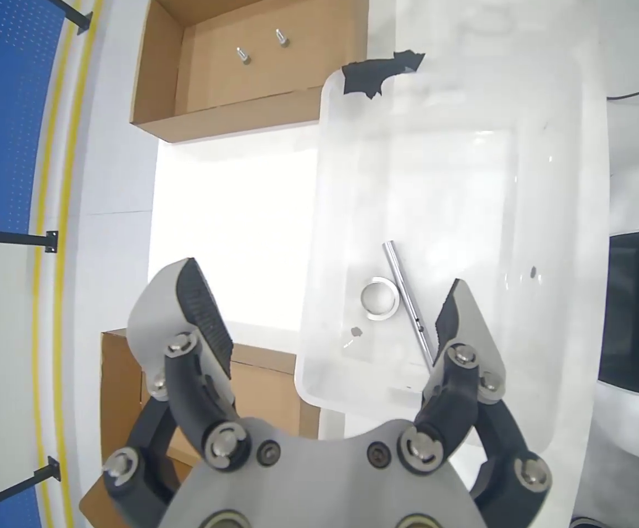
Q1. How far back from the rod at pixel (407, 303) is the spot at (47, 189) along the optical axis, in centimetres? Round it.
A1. 115 cm

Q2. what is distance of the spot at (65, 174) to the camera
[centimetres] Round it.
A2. 143 cm

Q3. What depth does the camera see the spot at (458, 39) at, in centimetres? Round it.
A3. 28 cm

